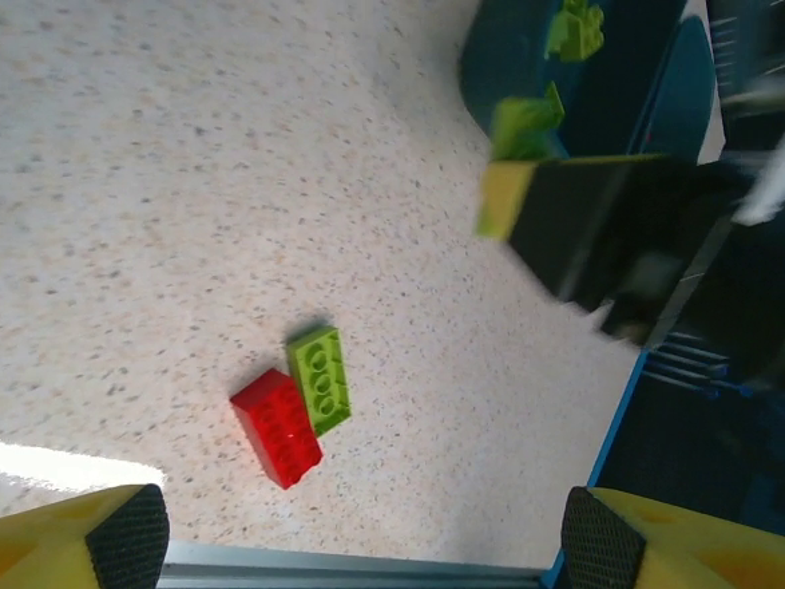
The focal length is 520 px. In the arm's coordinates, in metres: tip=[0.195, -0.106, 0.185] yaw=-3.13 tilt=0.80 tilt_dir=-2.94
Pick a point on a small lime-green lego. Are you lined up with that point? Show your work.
Small lime-green lego: at (317, 364)
Spot straight below the gripper: (62, 303)
Offset right in the image: about 0.127 m
Offset up in the image: about -0.064 m
Image right, in the arm's axes = (cos(yaw), sin(yaw)) = (cos(-3.13), sin(-3.13)) = (-1.000, -0.012)
Image up, in the arm's axes = (-sin(yaw), cos(yaw)) = (0.012, -1.000)
Move = offset right * image right + offset up * image up = 0.127 * (-1.000, -0.012) + (-0.064) * (0.012, -1.000) = (-0.128, 0.062) m
Target = tip + move = (0.195, -0.106) + (-0.128, 0.062) = (0.067, -0.044) m
Distance to move = sqrt((-0.128)^2 + 0.062^2) = 0.142 m
Lined up (within 0.02 m)? 0.142 >= 0.02, so no
